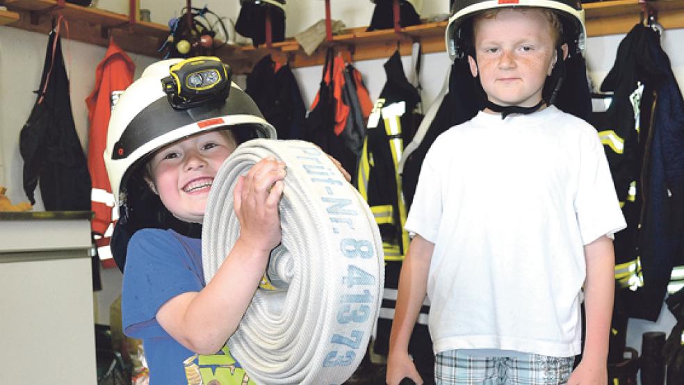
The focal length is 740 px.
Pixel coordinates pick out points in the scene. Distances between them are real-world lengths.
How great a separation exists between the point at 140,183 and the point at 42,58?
3.32 metres

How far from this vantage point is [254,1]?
17.2 ft

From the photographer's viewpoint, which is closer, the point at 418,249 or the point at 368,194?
the point at 418,249

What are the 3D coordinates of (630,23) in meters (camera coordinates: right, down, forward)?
(1.77, -1.03, 4.56)

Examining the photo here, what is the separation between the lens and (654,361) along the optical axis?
407 cm

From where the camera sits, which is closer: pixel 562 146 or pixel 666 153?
pixel 562 146

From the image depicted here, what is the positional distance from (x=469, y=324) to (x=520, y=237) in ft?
0.97

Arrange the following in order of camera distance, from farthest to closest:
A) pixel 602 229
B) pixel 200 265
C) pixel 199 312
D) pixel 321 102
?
1. pixel 321 102
2. pixel 602 229
3. pixel 200 265
4. pixel 199 312

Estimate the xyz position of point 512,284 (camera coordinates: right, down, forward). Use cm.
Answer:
(50, 27, 216)

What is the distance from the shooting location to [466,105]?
8.82 feet

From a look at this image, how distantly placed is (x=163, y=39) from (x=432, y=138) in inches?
89.5

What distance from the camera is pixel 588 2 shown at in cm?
445

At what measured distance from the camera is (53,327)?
3270mm

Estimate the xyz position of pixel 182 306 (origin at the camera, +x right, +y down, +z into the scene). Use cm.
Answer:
(-30, 21, 140)

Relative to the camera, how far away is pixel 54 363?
127 inches

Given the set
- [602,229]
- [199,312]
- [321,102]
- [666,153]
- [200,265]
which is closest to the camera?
[199,312]

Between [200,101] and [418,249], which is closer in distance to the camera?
[200,101]

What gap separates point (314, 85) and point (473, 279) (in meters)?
3.85

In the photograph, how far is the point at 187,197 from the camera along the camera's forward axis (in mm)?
1667

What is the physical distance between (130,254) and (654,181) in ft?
10.6

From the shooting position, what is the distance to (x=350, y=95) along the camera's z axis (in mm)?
5215

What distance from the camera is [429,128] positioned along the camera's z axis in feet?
14.7

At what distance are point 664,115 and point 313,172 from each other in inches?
133
